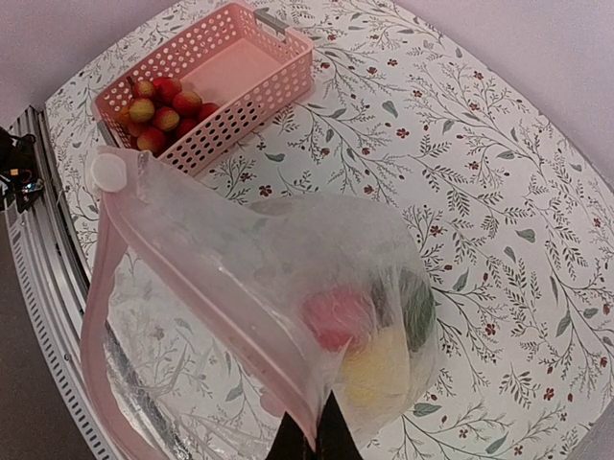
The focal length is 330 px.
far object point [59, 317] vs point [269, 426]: point [59, 317]
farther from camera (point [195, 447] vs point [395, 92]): point [395, 92]
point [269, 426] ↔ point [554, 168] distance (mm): 520
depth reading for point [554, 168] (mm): 385
